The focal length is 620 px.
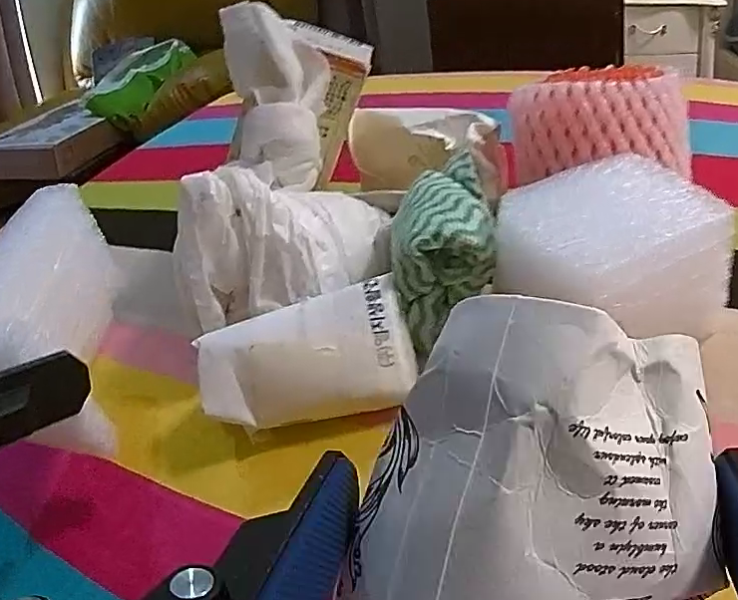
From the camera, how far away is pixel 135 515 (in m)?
0.187

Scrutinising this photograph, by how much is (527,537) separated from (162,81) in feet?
4.794

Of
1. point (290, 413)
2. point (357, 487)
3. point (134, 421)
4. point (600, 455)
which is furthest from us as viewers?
point (134, 421)

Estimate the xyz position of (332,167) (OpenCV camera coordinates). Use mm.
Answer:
(-17, -58, 268)

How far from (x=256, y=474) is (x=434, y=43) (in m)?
0.748

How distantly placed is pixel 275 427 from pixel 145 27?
5.717 feet

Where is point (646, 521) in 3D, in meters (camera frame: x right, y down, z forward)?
(0.041, 0.035, 0.083)

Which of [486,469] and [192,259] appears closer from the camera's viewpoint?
[486,469]

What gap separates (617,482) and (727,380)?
11.8cm

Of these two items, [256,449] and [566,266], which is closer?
[566,266]

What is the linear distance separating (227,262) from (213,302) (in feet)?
0.049

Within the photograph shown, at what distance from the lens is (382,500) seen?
0.335ft

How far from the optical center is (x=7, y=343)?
16.4 centimetres

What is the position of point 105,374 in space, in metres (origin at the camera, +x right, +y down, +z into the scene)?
(-0.121, 0.032, 0.258)

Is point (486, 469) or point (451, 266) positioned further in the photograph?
point (451, 266)

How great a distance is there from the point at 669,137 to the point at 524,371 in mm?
187

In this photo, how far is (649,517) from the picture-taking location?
0.273 feet

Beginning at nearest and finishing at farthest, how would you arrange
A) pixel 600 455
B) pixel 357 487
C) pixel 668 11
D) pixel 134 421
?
pixel 600 455
pixel 357 487
pixel 134 421
pixel 668 11

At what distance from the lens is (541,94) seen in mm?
238

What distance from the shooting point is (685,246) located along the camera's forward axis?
0.164 metres

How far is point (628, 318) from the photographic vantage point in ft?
0.547

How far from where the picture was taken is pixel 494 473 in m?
0.088

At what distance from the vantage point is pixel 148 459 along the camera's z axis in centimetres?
20.8
